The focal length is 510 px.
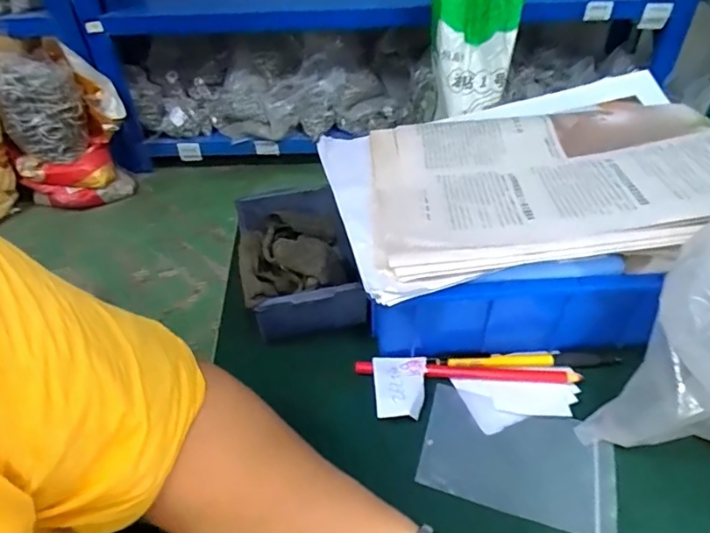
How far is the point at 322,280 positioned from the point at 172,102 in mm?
2305

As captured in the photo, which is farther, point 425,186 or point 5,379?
point 425,186

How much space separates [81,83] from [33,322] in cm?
259.5

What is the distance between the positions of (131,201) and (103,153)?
30.4 cm

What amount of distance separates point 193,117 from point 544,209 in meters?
2.220

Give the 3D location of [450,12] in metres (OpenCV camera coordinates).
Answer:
(0.270, -0.719, 1.456)

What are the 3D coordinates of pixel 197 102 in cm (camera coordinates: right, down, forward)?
(-75.1, -78.5, 245.2)

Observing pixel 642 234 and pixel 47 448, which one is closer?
pixel 47 448

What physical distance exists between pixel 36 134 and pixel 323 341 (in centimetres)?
215.0

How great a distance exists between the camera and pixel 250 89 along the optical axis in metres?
2.142

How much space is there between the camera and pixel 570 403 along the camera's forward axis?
14.76 inches

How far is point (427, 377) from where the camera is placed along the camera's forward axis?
393mm

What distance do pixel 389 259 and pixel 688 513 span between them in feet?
0.802

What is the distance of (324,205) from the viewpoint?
50.3 centimetres

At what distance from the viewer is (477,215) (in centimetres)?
37.5

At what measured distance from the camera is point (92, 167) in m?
2.130

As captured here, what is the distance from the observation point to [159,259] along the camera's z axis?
174.8 centimetres

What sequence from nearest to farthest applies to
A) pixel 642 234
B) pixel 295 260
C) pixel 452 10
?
pixel 642 234, pixel 295 260, pixel 452 10

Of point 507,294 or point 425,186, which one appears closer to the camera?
point 507,294

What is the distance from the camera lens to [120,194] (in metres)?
2.157

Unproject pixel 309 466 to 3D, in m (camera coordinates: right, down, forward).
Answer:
(-0.024, 0.108, 0.276)

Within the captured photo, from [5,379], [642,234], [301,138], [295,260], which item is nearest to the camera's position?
[5,379]

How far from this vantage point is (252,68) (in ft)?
7.256
